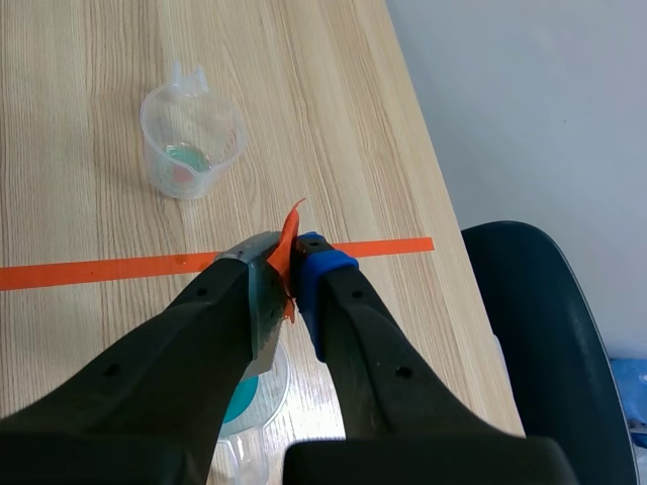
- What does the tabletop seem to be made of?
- Wood or wood-look laminate
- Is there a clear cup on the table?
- Yes, a clear cup is standing on the table.
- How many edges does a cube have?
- Twelve
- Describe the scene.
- A dark two-fingered gripper reaches over a light wood-grain table, with a bit of orange material between its fingertips. An orange strip runs across the table, with a clear cup beyond it and another clear container partly hidden below the gripper. To the right are a pale surface and a dark, curved object beside the table.
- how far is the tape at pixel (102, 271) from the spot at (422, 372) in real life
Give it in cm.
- Around 37.3 cm.
